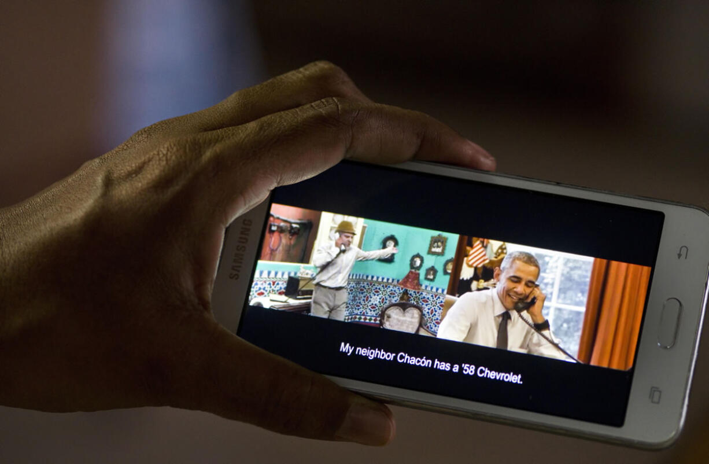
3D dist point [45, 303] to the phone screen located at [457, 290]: 10.9 cm.
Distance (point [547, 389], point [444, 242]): 5.0 cm.
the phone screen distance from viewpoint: 21.1 cm.
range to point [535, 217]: 21.2 cm.
